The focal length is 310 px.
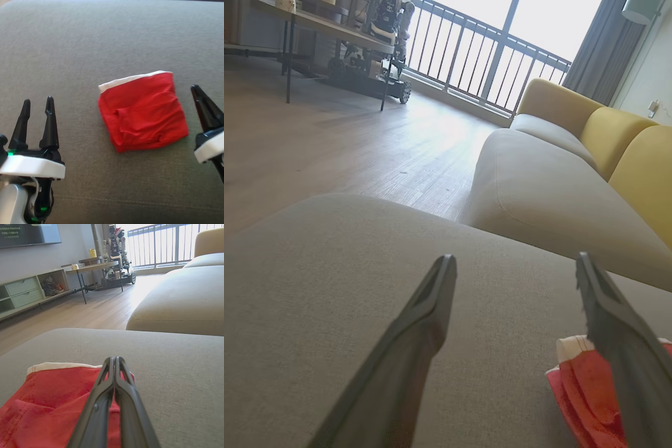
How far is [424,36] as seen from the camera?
3.014 meters

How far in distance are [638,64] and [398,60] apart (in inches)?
78.51

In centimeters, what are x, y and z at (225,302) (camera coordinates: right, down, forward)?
(-17.3, 6.2, 27.6)

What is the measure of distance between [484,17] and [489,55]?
35.0 cm

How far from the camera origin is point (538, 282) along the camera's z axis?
37.3 cm

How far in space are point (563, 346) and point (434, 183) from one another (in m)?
1.235

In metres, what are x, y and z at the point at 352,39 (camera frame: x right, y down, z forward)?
(-0.488, -0.953, 1.655)

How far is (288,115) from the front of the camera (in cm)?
159.7

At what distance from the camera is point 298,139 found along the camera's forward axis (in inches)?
55.59

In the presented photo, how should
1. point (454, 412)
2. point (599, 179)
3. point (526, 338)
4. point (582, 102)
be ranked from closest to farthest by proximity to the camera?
point (454, 412) < point (526, 338) < point (599, 179) < point (582, 102)

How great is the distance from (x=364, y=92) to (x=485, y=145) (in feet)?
4.592

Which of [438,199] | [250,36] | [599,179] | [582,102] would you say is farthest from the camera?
[582,102]

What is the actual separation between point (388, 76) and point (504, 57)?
51.45 inches

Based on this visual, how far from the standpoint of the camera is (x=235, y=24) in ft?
5.506

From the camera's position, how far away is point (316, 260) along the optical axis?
33.6 centimetres

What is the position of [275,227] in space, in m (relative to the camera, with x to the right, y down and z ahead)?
(-0.188, 0.003, 0.380)

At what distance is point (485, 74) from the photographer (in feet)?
9.960

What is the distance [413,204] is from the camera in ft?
3.948

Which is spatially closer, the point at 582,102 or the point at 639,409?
the point at 639,409

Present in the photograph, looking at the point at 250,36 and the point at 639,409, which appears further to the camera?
the point at 250,36

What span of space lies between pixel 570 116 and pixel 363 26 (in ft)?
5.299

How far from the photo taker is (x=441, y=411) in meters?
0.219
